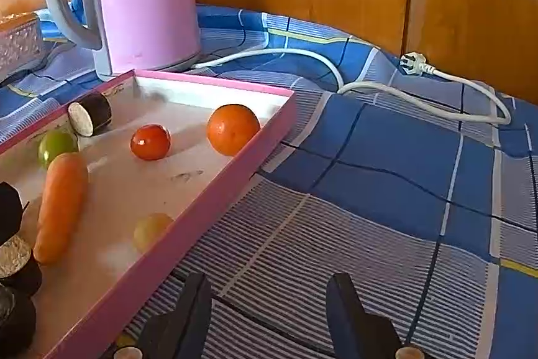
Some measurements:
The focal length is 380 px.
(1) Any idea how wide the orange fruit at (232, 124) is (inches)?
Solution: 1.5in
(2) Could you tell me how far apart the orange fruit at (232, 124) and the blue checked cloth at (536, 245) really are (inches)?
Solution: 9.4in
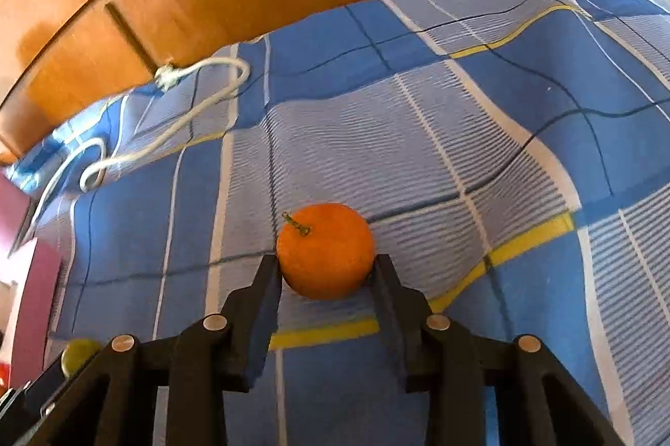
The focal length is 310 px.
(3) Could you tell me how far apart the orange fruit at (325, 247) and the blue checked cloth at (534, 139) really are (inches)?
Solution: 4.5in
